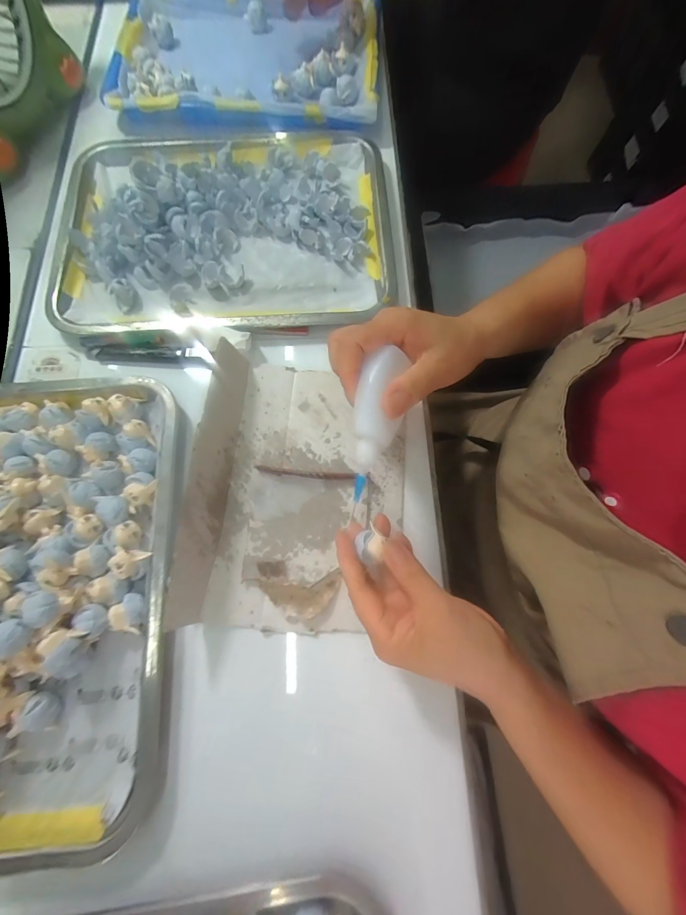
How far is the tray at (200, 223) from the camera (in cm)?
37.0
